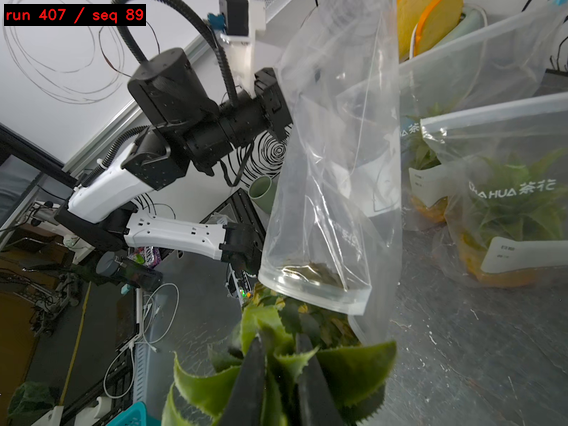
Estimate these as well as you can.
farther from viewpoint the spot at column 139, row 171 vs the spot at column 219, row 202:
The spot at column 219, row 202.
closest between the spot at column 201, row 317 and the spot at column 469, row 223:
The spot at column 469, row 223.
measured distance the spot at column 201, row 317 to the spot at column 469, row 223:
24 in.
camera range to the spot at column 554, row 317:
13 in.
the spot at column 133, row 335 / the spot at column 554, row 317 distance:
36 in.
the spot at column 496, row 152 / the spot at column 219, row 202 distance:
30 in.
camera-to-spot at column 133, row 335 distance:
27 in.
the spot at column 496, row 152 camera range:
9 in.
